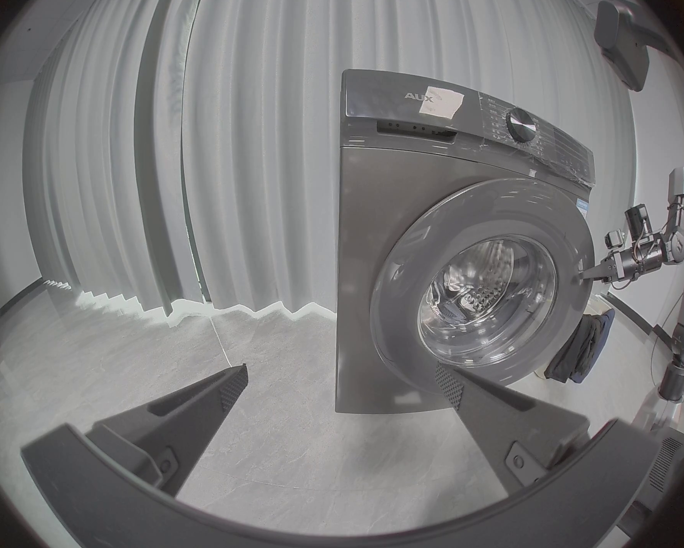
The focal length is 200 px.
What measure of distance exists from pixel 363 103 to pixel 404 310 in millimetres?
332

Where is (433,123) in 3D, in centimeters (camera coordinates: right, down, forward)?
(13.0, -20.9, 22.4)

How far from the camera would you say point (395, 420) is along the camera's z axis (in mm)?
553

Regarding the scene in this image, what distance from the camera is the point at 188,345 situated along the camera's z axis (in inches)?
29.96

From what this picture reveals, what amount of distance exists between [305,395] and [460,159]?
0.77 metres

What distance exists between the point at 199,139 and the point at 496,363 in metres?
1.27

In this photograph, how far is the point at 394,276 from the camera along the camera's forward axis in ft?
1.00

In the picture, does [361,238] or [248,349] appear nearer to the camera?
[361,238]

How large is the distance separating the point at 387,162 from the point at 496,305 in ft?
1.51

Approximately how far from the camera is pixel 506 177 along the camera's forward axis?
236 mm

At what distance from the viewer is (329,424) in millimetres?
541

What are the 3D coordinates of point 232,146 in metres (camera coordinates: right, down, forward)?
(-0.429, -0.496, 0.635)

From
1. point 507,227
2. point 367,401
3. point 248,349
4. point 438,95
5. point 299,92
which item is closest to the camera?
point 438,95

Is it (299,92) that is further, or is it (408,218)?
(299,92)

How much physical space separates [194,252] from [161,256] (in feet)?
0.60

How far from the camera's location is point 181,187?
0.69 m

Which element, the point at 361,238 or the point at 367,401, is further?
the point at 367,401

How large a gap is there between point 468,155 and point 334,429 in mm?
747

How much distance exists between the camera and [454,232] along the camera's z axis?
28.2cm

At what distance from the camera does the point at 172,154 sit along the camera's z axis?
2.026ft

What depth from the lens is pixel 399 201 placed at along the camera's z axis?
0.29 m

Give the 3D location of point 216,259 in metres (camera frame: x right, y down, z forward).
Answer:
(-0.604, -0.067, 0.866)

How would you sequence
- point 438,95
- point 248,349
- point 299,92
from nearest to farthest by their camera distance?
point 438,95 < point 299,92 < point 248,349
